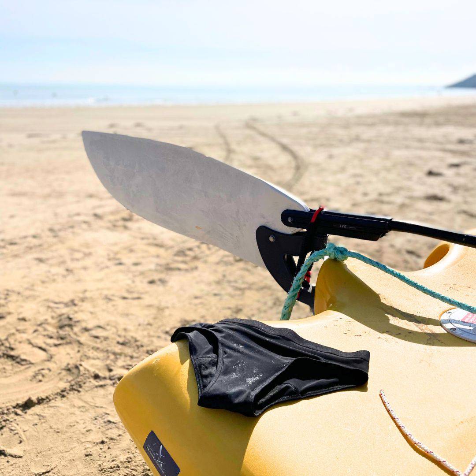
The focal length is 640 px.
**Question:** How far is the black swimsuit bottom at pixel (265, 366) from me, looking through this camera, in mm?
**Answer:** 949

